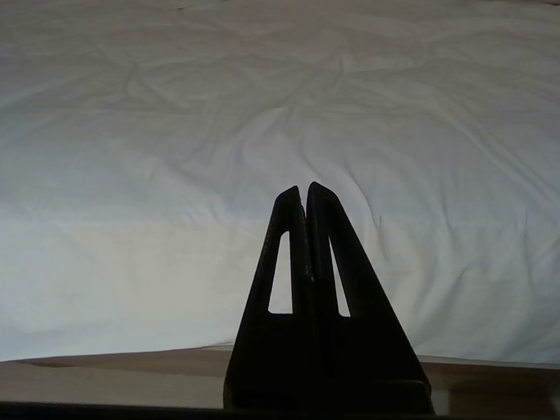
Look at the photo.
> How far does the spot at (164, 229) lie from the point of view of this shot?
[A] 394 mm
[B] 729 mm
A
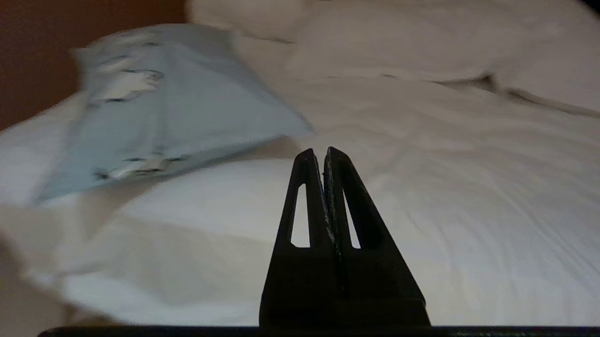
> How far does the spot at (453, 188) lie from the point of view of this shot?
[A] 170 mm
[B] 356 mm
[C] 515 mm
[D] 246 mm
C
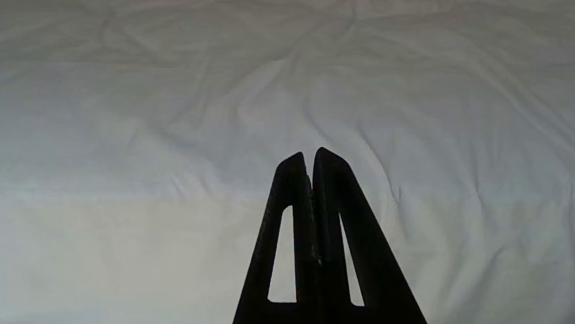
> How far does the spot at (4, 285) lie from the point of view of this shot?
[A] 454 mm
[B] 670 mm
A
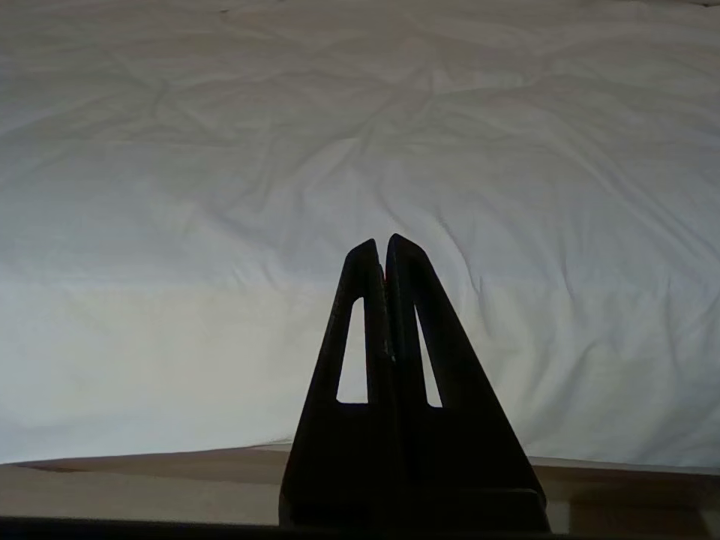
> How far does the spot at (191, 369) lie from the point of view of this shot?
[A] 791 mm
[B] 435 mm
B
